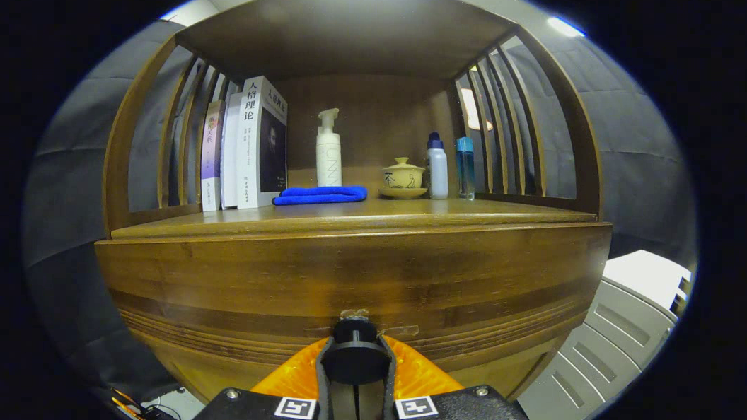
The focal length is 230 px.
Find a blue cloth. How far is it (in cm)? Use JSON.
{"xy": [320, 195], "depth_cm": 33.1}
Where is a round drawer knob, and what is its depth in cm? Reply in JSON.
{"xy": [354, 357], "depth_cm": 10.6}
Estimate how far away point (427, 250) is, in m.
0.134
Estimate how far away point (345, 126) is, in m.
0.445
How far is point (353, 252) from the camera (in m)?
0.134
